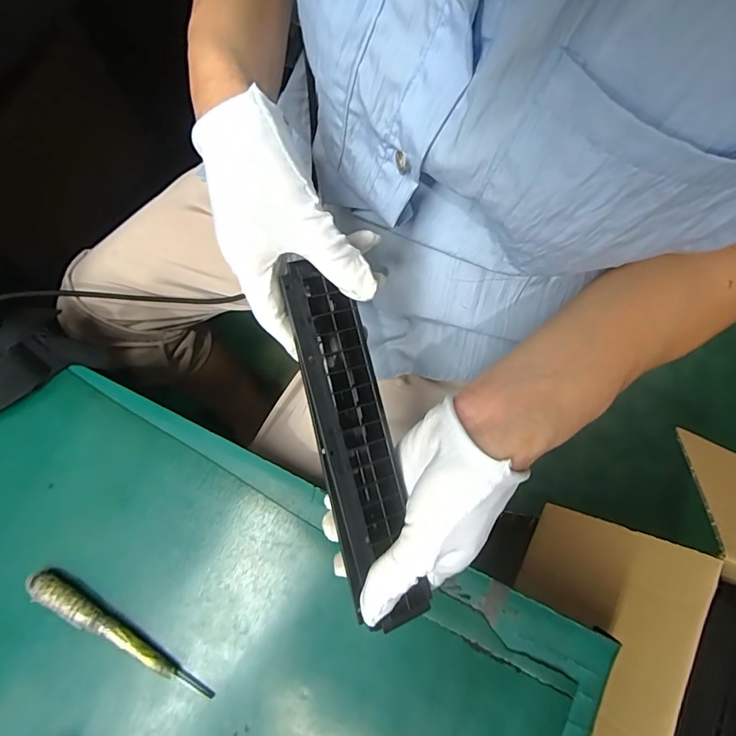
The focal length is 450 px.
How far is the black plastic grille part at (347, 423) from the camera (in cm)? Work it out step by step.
Edges: (304, 260), (398, 627)
Actual size across the line of sight ≈ 22.3 cm
Apparent size = sqrt((398 - 304)^2 + (627 - 260)^2) = 379 px
Distance = focal length * actual size / apparent size = 450 * 22.3 / 379 = 26.5 cm
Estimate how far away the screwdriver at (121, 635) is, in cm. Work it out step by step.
Edges: (27, 578), (215, 694)
Actual size across the line of sight ≈ 15.8 cm
Apparent size = sqrt((215 - 27)^2 + (694 - 578)^2) = 221 px
Distance = focal length * actual size / apparent size = 450 * 15.8 / 221 = 32.2 cm
